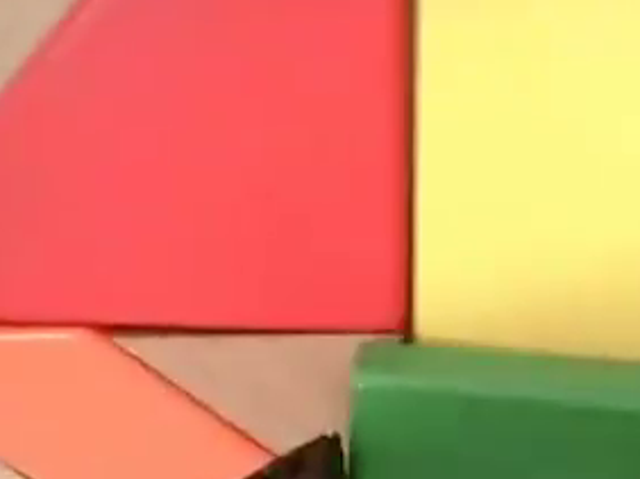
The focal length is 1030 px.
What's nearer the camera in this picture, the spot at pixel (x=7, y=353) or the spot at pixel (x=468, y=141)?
spot at pixel (x=468, y=141)
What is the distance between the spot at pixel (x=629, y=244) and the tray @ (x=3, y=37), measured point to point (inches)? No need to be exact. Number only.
3
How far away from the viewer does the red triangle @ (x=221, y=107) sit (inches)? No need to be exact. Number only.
4
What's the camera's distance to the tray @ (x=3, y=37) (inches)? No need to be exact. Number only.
4
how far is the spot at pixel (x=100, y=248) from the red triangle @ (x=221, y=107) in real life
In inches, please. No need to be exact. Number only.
1
